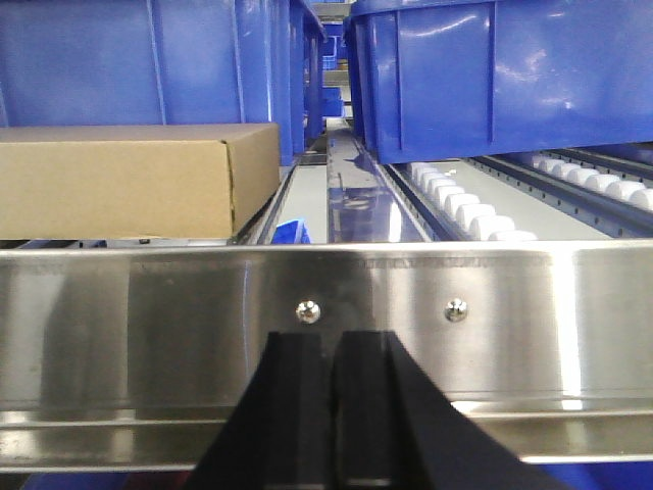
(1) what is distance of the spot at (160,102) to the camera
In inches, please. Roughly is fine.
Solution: 17in
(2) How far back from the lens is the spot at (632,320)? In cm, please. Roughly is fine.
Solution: 20cm
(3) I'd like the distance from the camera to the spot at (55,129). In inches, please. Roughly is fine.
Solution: 15in
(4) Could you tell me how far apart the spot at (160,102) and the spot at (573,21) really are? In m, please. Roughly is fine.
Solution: 0.42m
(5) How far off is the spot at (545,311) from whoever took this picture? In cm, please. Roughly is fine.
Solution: 20cm
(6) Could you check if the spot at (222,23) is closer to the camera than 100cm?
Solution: Yes
